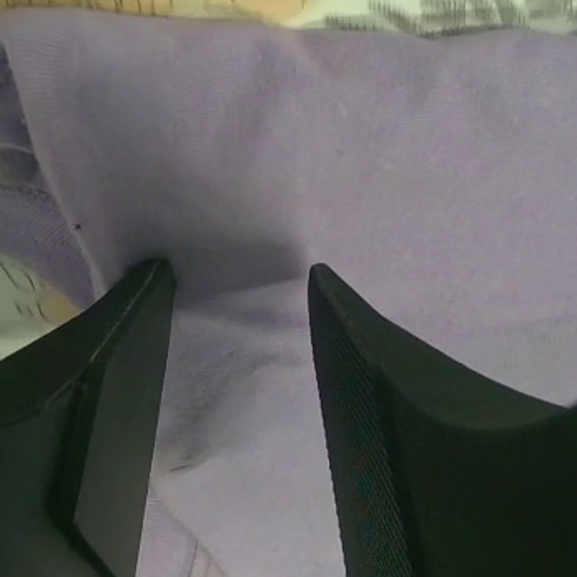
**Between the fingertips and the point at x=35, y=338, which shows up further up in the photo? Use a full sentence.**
In the photo, the fingertips appear further up.

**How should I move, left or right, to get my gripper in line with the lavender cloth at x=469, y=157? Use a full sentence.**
With the gripper as reference, the lavender cloth at x=469, y=157 sits to the right.

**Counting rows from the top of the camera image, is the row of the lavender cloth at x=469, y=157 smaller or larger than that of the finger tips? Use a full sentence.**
The row number is smaller for the lavender cloth at x=469, y=157.

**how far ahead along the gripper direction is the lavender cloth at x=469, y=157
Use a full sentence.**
The forward offset of the lavender cloth at x=469, y=157 from the gripper's fingertips along the gripper's axis is 2.6 cm.

